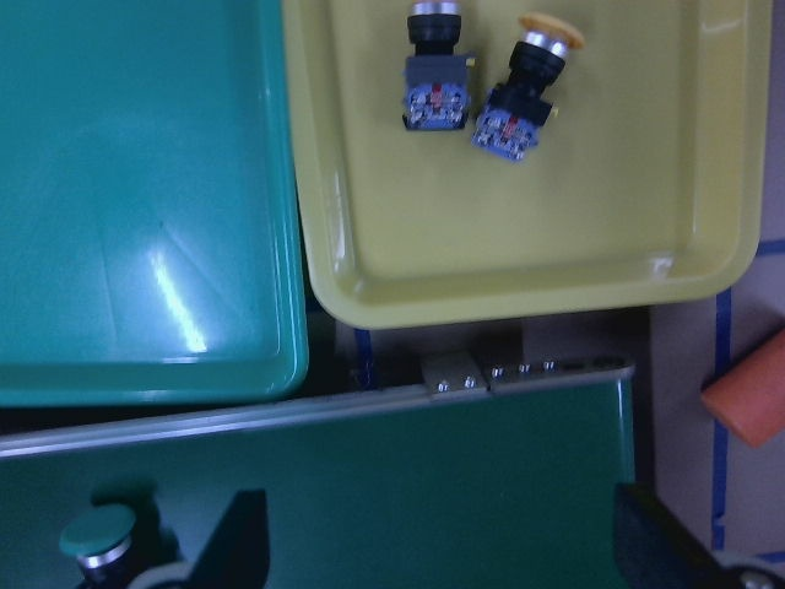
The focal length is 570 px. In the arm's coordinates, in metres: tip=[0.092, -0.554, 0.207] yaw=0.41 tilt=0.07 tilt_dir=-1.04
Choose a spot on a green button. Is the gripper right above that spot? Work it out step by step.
Green button: pixel (102, 527)
Going straight down, the gripper lands at: (411, 325)
Gap right in the image: about -0.171 m
Gap up in the image: about -0.090 m
Image right, in the arm's axes = (cos(yaw), sin(yaw)) = (cos(0.41), sin(0.41)) = (0.917, 0.399)
Image up, in the arm's axes = (-sin(yaw), cos(yaw)) = (-0.399, 0.917)
Move = gap right * image right + gap up * image up = -0.171 * (0.917, 0.399) + (-0.090) * (-0.399, 0.917) = (-0.121, -0.151) m
Target = tip + move = (0.092, -0.554) + (-0.121, -0.151) = (-0.029, -0.705) m
Length of the move = sqrt((-0.121)^2 + (-0.151)^2) = 0.193 m
Lined up (within 0.02 m)? 0.193 >= 0.02, so no
